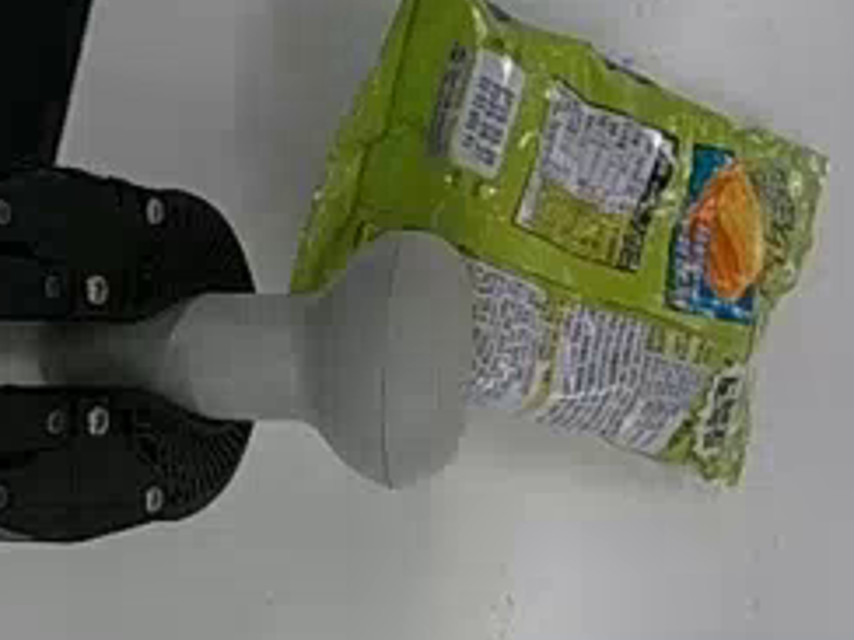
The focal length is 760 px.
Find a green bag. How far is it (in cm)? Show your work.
Pixel: (624, 208)
Edges: (494, 405), (640, 76)
Apparent size = √((640 - 494)² + (405 - 76)²) = 360 px
Physical size ≈ 14.4 cm
Depth = focal length · physical size / apparent size = 760 · 14.4 / 360 = 30.4 cm
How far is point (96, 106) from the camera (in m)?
0.259
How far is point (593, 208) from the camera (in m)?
0.300
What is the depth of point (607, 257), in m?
0.307
